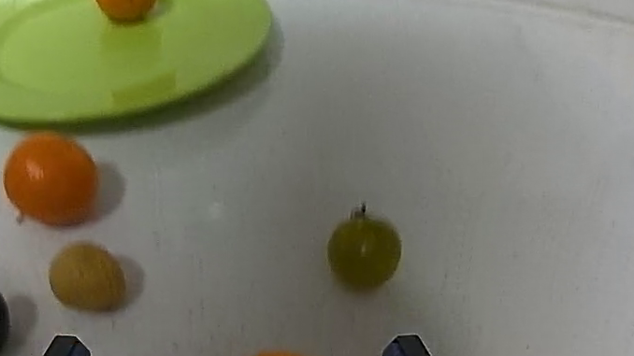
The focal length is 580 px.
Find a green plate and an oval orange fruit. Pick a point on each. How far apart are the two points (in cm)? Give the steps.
Green plate: pixel (32, 55), depth ≈ 34.5 cm
Oval orange fruit: pixel (48, 174), depth ≈ 22.0 cm
Gap in the image plane ≈ 9.7 cm
Depth gap = 34.5 − 22.0 = 12.5 cm
Total distance = √(gap in the image plane² + depth gap²) = √(9.7² + 12.5²) = 15.8 cm
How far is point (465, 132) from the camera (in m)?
0.296
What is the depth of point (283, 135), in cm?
29.1
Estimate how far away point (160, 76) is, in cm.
31.8
